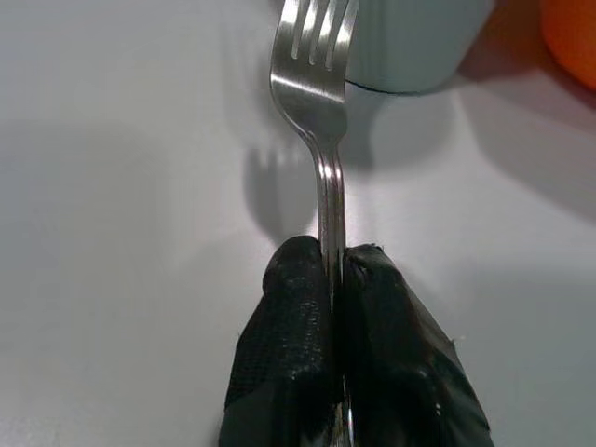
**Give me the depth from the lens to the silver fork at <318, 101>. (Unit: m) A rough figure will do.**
0.11 m or so.

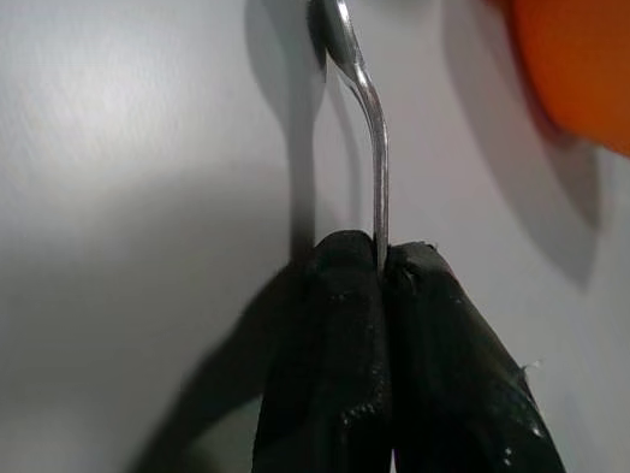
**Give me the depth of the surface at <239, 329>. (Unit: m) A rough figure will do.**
0.09 m or so.

